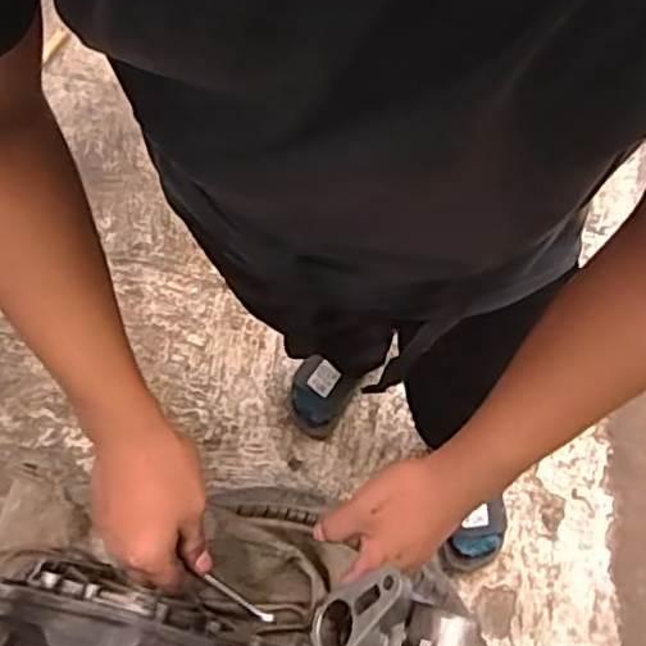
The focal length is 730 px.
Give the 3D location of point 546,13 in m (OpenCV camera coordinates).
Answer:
(0.065, -0.090, 0.203)

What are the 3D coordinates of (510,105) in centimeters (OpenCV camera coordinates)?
(6.5, -7.5, 24.3)

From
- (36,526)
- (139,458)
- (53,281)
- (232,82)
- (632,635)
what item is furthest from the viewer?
(632,635)

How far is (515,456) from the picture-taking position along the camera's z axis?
0.455 m

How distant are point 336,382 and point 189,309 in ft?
1.049

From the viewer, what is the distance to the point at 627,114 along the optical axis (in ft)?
0.783

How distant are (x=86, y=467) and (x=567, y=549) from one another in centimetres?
82.4

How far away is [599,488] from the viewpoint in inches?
49.13

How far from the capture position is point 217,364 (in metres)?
1.362

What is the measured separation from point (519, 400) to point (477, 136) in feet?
0.737

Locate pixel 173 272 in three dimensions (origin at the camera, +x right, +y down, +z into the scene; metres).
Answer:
(-0.283, -0.102, 1.414)

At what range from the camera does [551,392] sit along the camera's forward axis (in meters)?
0.428

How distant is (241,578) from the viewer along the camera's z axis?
0.711m

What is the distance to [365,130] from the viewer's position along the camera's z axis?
0.287 meters

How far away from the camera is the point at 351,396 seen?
1.302 meters

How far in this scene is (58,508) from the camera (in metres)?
0.725

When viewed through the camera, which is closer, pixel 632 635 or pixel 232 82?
pixel 232 82

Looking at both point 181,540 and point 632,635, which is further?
point 632,635

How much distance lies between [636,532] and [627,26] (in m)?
1.184

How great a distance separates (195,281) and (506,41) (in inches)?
48.39

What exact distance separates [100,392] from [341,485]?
87.2 centimetres

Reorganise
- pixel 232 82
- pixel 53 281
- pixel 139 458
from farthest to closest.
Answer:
1. pixel 139 458
2. pixel 53 281
3. pixel 232 82
